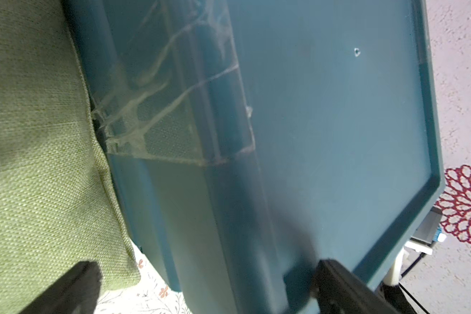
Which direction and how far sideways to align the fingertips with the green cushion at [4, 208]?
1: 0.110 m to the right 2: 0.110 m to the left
2: 0.110 m to the left
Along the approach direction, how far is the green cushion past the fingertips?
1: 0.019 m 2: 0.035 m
2: 0.035 m
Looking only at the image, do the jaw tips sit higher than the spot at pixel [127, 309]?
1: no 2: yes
2: yes
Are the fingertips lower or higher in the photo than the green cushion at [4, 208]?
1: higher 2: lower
2: lower
